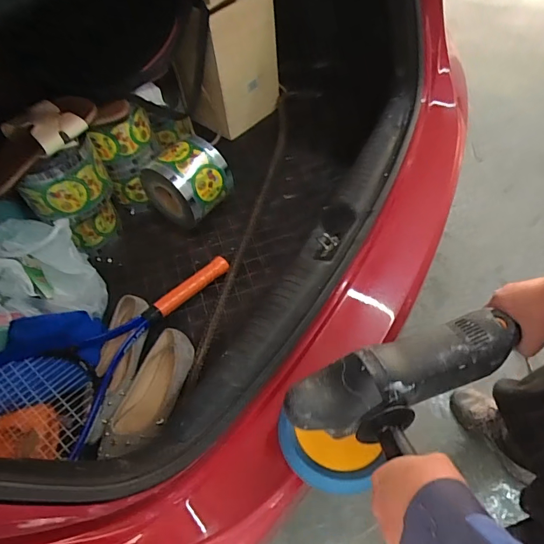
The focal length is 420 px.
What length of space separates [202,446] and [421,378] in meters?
0.271

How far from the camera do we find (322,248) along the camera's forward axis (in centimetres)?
74.0

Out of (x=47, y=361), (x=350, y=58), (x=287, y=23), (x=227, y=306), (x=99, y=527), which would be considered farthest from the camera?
(x=350, y=58)

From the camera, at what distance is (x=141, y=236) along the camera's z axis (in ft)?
3.189

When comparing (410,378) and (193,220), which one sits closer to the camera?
(410,378)

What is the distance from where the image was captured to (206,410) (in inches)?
21.08

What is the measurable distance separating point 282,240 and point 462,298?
0.737m

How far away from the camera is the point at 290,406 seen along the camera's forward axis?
1.510 feet

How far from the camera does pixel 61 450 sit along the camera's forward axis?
2.028 ft

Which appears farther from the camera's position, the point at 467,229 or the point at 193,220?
the point at 467,229

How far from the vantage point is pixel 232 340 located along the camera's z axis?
0.800 meters

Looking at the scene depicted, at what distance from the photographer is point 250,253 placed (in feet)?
2.978

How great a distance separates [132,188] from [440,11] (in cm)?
74.2

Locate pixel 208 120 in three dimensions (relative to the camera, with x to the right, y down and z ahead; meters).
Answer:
(-0.175, -0.419, 1.162)

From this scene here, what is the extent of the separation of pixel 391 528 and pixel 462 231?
1263 mm

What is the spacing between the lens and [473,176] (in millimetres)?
1575

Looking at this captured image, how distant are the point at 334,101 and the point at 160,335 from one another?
35.14 inches

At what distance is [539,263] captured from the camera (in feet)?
4.588

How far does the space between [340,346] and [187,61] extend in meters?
0.772

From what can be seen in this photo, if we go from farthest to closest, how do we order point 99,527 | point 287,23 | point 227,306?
point 287,23 > point 227,306 > point 99,527

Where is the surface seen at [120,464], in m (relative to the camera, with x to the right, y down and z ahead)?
(-0.175, 0.223, 0.488)

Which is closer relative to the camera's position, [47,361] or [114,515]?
[114,515]

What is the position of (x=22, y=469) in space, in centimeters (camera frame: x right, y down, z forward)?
(-23.7, 18.8, 39.9)
